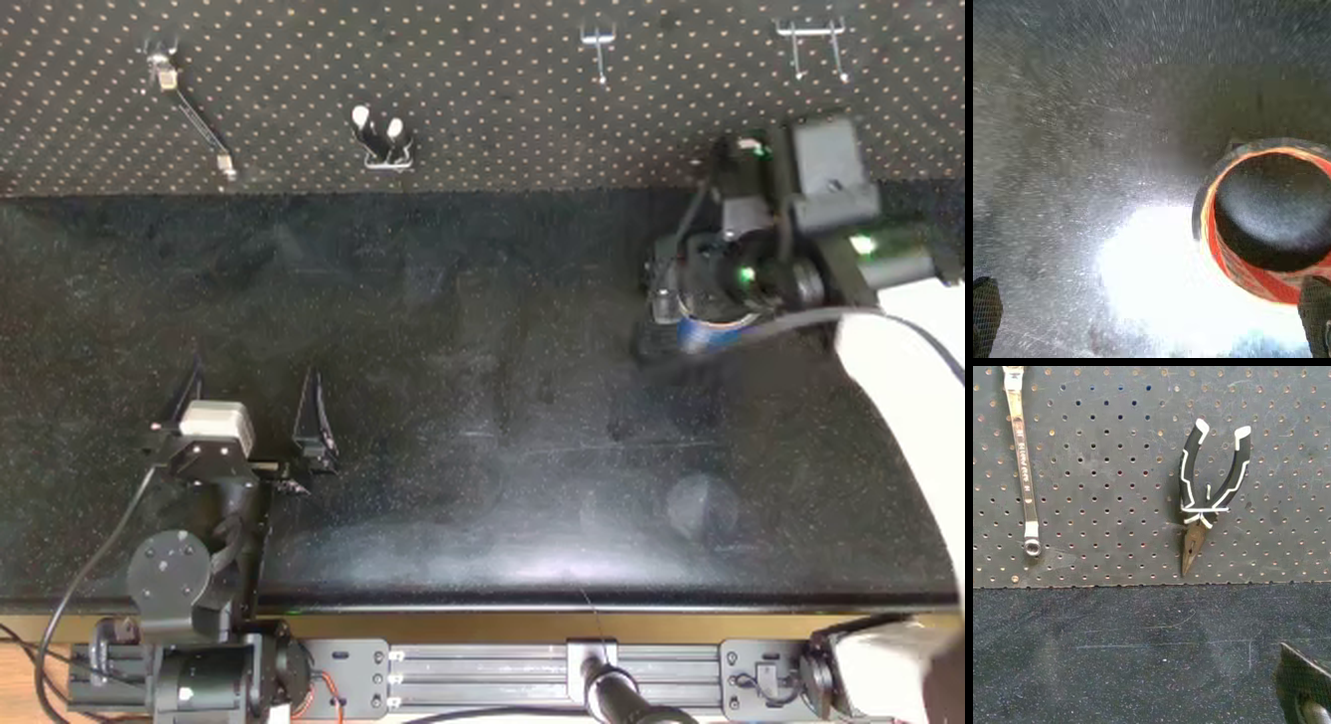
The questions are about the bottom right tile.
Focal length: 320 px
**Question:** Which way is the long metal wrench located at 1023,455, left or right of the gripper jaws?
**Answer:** Left.

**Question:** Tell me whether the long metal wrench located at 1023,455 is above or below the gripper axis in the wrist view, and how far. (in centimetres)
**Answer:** 1.4 centimeters up.

